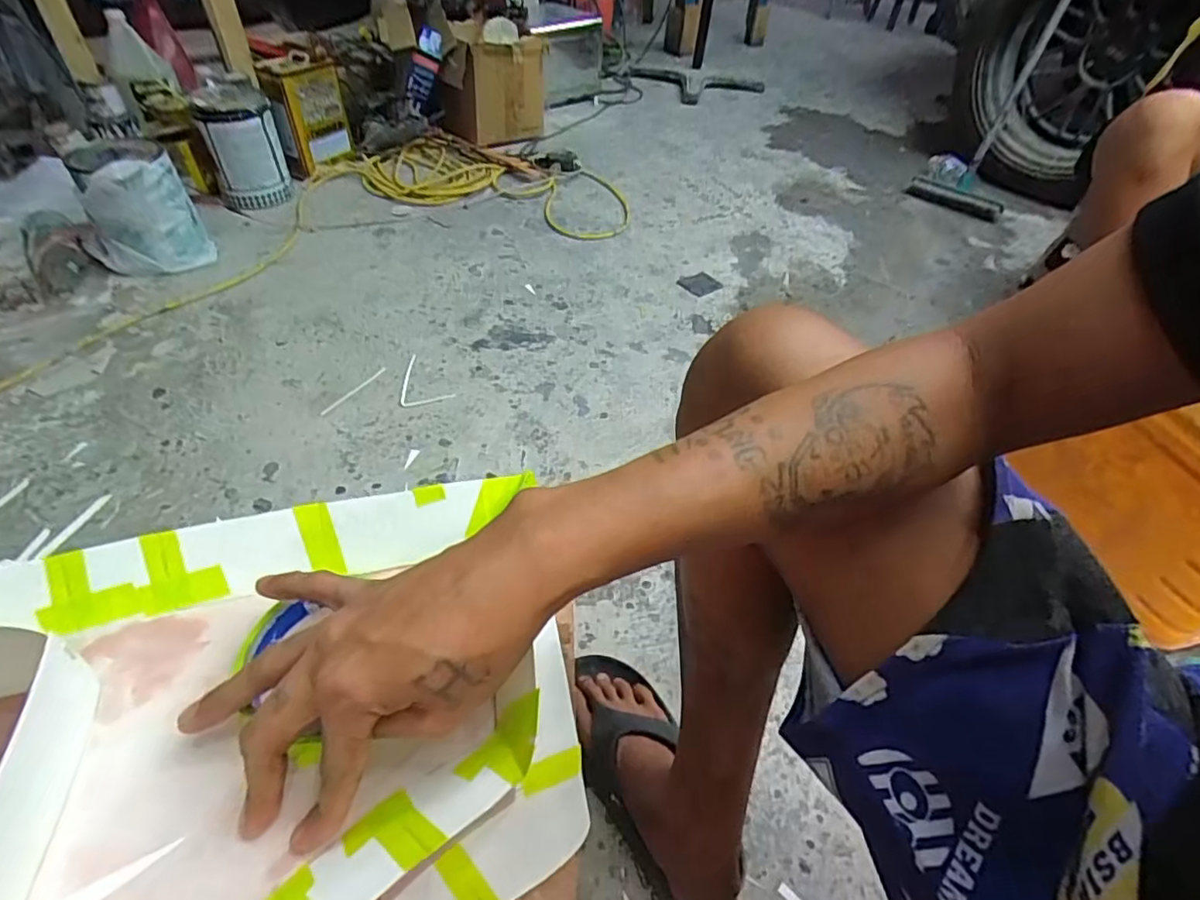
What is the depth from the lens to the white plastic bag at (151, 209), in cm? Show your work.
Edges: (82, 244), (215, 244)
True span parallel to the image plane ≈ 25.9 cm
Span in the image = 215 − 82 = 133 px
Focal length ≈ 600 px
Depth = focal length × true span ÷ span in the image = 600 × 25.9 ÷ 133 = 116.8 cm
